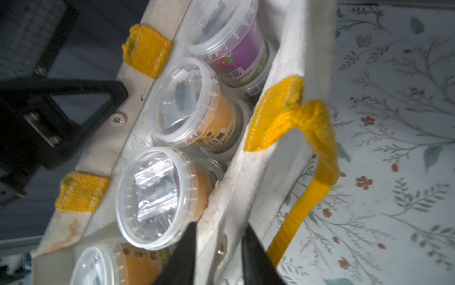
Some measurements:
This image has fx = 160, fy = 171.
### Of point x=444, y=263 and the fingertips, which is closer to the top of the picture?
The fingertips.

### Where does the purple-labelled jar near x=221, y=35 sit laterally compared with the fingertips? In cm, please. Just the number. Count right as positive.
-0.1

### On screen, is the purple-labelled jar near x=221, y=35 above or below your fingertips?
Above.

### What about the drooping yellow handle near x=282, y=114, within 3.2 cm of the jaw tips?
No.

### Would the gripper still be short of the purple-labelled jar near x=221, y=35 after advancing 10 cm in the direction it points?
No.

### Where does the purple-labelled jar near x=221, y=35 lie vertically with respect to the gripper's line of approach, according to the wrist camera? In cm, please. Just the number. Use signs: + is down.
-10.0

